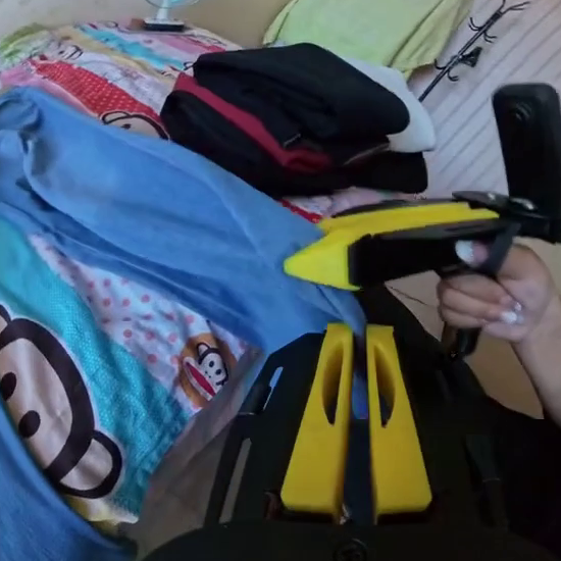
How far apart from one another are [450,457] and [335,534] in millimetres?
37

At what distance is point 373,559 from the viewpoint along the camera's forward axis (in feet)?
0.114

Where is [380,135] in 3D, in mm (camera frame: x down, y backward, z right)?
(-294, -519, 178)

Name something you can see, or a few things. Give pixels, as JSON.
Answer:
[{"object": "green cloth", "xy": [380, 0]}, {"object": "coat rack", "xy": [472, 46]}, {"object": "cartoon-print bedspread", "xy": [74, 372]}, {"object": "blue pants", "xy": [125, 209]}]

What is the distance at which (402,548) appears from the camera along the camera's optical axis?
35 millimetres

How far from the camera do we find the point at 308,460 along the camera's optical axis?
6.4cm

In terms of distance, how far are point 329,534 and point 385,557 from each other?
0.012 meters

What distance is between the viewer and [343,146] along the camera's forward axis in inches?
19.76

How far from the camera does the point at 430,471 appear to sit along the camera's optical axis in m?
0.054

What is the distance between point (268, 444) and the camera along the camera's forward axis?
7.1 cm

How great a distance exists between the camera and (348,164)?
56.2cm

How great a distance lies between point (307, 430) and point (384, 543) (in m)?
0.038

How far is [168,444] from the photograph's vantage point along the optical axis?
0.233 meters

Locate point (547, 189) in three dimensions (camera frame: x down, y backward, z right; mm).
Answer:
(-69, -129, 162)
